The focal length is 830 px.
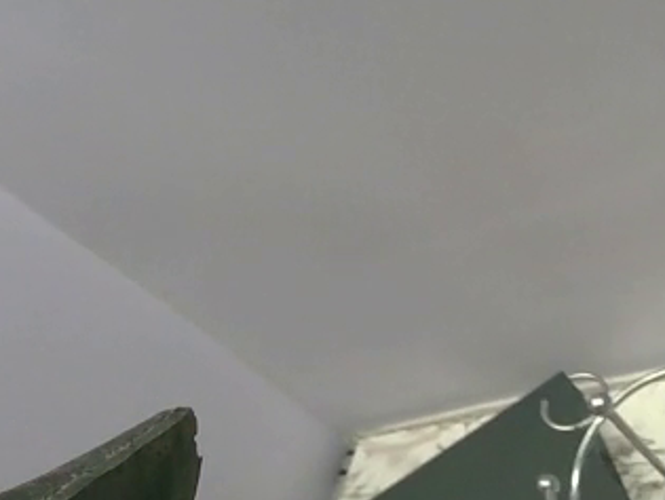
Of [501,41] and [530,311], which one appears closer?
[501,41]

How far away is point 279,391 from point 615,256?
52.7cm

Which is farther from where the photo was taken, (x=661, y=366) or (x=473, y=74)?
(x=661, y=366)

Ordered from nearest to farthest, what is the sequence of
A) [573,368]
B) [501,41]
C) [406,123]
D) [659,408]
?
[501,41], [406,123], [659,408], [573,368]

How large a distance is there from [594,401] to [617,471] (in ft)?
0.33

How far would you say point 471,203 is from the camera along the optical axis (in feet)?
2.44

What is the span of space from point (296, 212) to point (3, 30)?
0.964 ft

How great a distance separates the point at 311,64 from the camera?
0.69 m

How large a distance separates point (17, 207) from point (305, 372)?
37.1cm

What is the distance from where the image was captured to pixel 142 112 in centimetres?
80.2

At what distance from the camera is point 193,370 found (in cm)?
102.6

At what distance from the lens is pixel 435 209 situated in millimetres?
765

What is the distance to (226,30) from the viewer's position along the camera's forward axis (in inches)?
27.38

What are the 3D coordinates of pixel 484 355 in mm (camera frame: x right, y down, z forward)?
(169, 117, 905)

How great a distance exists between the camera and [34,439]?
875 millimetres

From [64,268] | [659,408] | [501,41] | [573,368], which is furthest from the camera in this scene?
[64,268]

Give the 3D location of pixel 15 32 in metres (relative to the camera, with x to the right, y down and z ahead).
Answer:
(-0.268, -0.185, 0.782)

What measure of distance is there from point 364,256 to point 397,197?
0.10 meters

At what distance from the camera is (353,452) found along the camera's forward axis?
1098 mm

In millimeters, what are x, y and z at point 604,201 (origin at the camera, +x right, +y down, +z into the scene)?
(232, -42, 686)

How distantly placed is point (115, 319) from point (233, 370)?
0.16 meters

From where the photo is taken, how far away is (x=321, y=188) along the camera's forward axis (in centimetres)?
79.5

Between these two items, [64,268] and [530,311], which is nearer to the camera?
[530,311]
